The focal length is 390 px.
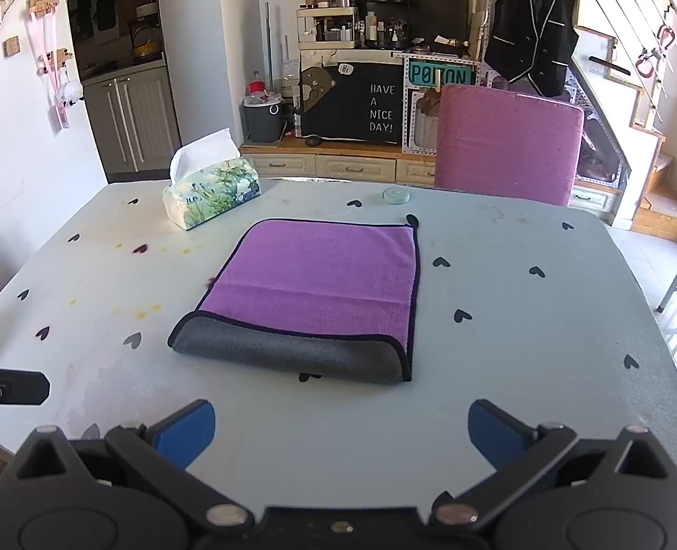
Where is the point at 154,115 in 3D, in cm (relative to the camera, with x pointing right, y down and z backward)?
(-125.8, -111.5, -231.8)

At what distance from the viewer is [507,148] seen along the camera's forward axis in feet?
5.808

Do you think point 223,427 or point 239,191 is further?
point 239,191

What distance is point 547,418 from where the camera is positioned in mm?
369

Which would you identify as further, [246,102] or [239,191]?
[246,102]

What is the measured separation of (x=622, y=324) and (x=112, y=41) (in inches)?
140.56

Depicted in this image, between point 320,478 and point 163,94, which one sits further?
point 163,94

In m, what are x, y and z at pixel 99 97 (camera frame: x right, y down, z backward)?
(-1.735, -1.332, -2.257)

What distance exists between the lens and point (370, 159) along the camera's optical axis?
2.242 meters

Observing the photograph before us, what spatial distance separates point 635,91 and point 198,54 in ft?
8.342

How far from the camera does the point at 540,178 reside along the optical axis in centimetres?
182.0

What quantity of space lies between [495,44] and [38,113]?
2.002 m

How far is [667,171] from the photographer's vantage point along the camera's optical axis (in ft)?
6.834

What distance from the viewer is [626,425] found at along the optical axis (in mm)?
344

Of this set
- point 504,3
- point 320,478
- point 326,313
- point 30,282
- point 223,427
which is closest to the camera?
point 320,478

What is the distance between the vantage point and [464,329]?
0.482 m

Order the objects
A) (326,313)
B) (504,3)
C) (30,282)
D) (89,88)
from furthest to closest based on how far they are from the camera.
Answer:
(89,88) → (504,3) → (30,282) → (326,313)

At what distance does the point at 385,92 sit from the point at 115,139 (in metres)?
1.977

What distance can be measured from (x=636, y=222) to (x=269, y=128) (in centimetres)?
245.6

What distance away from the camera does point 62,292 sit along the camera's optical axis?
56.9 cm

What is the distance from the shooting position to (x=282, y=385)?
16.74 inches

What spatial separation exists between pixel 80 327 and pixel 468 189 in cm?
185.5

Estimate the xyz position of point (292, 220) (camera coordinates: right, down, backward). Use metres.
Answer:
(-0.082, -0.097, -0.690)
